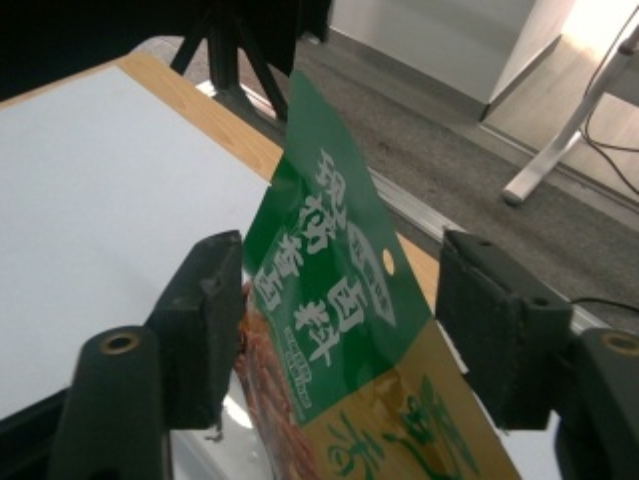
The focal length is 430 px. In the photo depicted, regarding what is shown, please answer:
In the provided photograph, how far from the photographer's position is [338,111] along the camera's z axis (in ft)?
5.138

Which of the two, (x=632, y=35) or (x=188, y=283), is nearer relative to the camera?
(x=188, y=283)

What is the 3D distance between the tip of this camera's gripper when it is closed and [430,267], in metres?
0.324

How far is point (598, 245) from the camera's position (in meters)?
1.320

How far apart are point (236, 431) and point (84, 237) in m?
0.225

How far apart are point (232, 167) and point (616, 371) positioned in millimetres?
428

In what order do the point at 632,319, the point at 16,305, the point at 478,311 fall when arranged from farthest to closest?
the point at 632,319 > the point at 16,305 > the point at 478,311

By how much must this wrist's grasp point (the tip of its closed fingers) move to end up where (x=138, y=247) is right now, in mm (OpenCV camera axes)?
(-169, -2, 273)

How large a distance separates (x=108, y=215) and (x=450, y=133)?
1.376 metres

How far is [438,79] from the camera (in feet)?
5.370

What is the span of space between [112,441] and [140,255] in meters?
0.358

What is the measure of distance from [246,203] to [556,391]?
0.377 m

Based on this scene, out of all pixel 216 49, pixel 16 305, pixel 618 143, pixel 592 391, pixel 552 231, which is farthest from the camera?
pixel 618 143

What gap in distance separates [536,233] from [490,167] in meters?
0.280

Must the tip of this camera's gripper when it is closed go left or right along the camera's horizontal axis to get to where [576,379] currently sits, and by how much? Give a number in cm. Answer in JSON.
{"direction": "right", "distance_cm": 3.5}

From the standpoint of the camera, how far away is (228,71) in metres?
1.530

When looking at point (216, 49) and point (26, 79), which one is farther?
point (216, 49)

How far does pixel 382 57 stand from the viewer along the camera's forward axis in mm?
1717

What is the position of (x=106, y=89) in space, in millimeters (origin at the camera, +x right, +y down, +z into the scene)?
(-257, -182, 511)

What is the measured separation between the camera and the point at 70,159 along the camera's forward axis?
0.439 m

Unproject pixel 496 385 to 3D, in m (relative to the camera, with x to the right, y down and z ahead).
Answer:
(0.032, 0.027, 0.081)

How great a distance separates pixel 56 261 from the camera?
1.201 feet

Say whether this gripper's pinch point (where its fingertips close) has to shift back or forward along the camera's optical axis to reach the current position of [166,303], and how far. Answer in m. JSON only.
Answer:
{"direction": "back", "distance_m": 0.039}

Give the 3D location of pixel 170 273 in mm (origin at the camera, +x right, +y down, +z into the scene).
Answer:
(-130, 29, 374)

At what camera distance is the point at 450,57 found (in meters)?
1.551

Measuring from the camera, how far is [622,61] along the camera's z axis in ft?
4.246

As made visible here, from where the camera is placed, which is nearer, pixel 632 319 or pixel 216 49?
pixel 632 319
